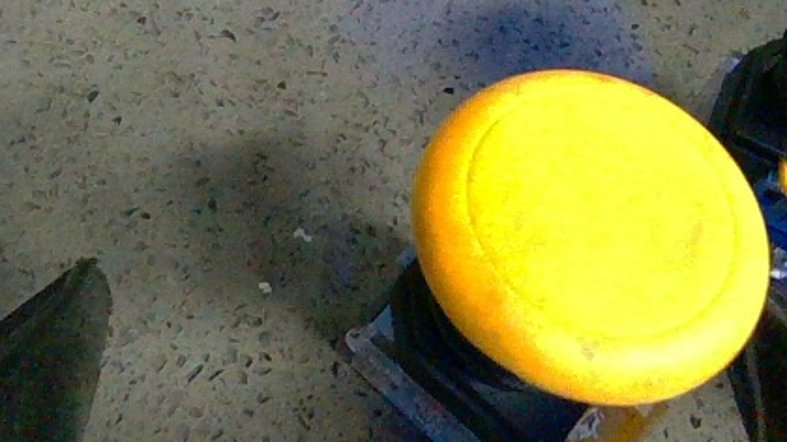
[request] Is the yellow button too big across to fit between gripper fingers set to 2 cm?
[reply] yes
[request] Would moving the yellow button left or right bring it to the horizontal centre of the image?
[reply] left
